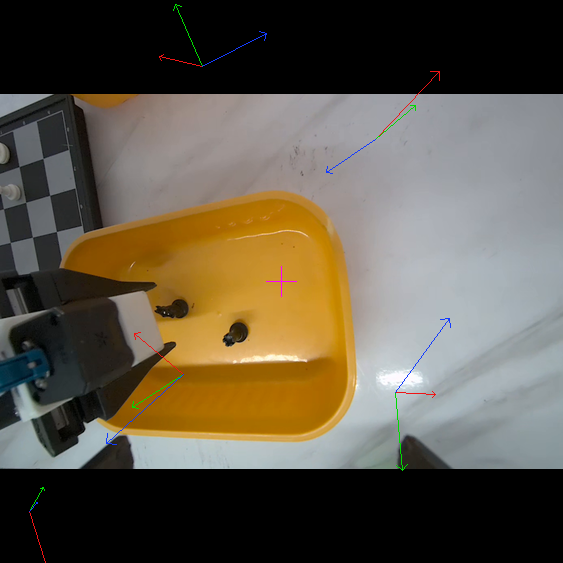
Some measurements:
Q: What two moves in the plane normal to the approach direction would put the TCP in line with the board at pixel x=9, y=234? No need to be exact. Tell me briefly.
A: I'd say 28 centimetres to the left and 1 centimetre up.
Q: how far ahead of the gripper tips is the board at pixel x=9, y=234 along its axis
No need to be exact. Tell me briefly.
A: About 25 centimetres along the axis.
